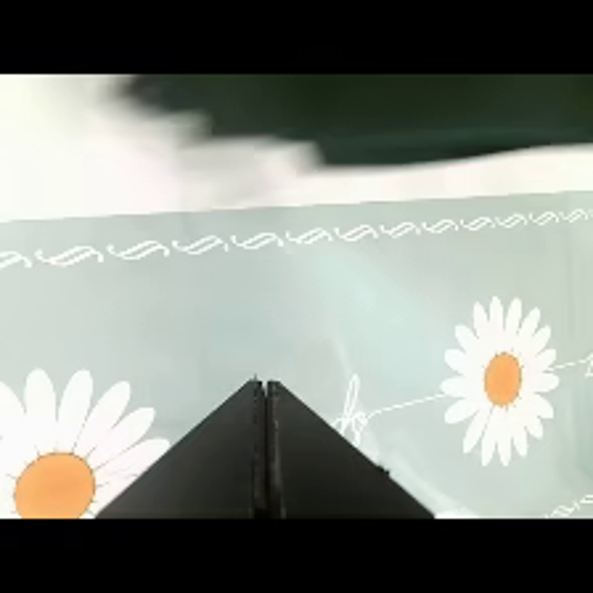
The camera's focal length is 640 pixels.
Point (218, 305) is at a depth of 348mm.
The z-distance from the camera to point (250, 205) is 356mm.
The picture puts point (297, 236) at a depth of 372mm.
Measured point to point, point (255, 157) and point (345, 427) are 170mm apart.
A straight line from point (218, 305) to point (244, 202) would be 60mm long.
The z-distance from the camera to point (244, 91) is 352mm.
